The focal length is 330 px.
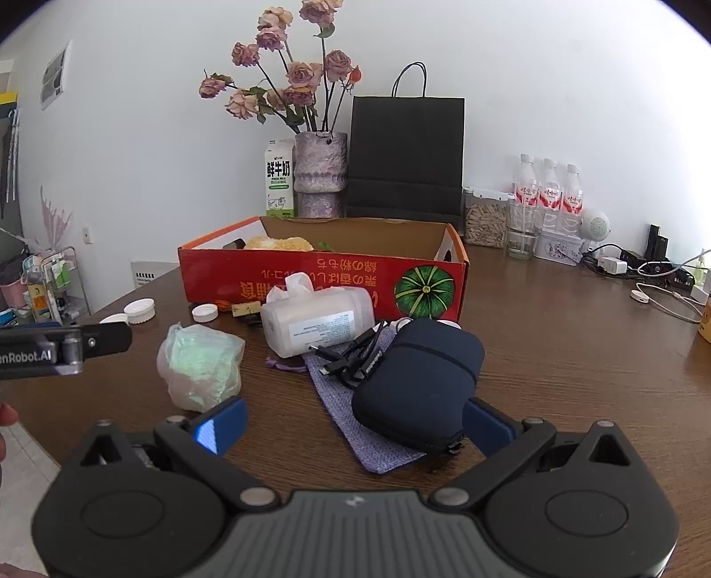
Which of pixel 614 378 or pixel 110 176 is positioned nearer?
pixel 614 378

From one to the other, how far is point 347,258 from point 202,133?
0.886m

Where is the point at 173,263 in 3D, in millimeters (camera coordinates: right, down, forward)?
(-680, -215, 1085)

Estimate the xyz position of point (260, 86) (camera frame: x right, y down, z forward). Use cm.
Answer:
(-27.2, -66.5, 73.3)

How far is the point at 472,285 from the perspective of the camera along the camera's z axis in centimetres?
45.3

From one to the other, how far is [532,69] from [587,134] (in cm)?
20.9

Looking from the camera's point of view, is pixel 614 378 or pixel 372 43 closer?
pixel 614 378

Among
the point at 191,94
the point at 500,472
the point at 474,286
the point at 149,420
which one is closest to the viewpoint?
the point at 500,472

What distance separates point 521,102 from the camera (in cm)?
59.0

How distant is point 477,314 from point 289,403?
0.796 feet

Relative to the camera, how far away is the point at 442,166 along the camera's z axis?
62.6cm

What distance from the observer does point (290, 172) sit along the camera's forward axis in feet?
2.438

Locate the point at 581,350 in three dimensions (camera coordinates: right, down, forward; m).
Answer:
(0.240, 0.031, 0.294)

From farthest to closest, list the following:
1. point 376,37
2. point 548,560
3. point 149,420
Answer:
point 376,37 → point 149,420 → point 548,560

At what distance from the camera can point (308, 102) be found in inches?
22.91

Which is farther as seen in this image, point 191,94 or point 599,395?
point 191,94

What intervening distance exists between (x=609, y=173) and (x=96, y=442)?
3.178 feet

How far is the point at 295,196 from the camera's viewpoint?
77.7cm

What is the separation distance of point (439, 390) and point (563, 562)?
159mm

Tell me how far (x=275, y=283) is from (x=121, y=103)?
1288mm

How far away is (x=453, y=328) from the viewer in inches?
10.62

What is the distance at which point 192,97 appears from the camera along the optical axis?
78.8cm

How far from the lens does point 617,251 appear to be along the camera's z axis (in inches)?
25.35
